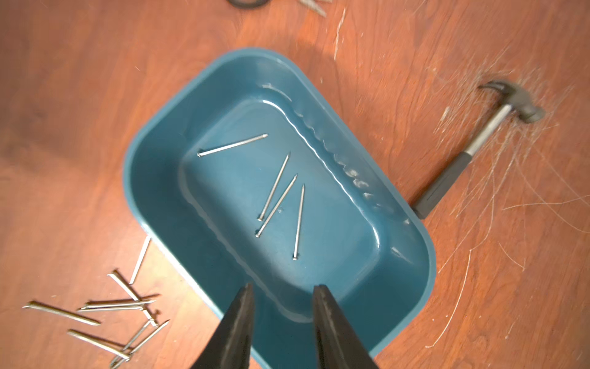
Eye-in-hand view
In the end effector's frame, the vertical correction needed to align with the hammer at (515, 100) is 6 centimeters up.
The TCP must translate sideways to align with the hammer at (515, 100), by 24 centimeters to the right.
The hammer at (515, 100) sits 22 centimeters from the camera.
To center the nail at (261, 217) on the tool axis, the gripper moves 3 centimeters to the left and 4 centimeters down.
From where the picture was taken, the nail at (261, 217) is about 22 centimeters away.
